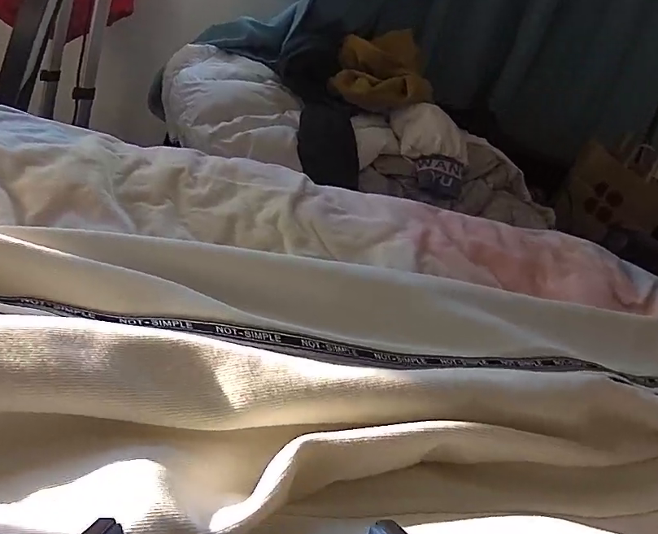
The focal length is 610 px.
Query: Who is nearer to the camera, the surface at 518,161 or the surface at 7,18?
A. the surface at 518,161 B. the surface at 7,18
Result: B. the surface at 7,18
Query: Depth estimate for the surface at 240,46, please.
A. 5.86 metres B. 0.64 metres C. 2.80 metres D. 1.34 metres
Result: D. 1.34 metres
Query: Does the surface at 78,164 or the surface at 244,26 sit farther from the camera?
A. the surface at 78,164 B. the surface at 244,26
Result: B. the surface at 244,26
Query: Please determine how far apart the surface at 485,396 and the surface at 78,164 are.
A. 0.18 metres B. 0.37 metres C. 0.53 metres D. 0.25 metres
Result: B. 0.37 metres
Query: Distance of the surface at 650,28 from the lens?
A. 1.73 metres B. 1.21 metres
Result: A. 1.73 metres
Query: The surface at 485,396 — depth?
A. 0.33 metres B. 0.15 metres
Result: A. 0.33 metres
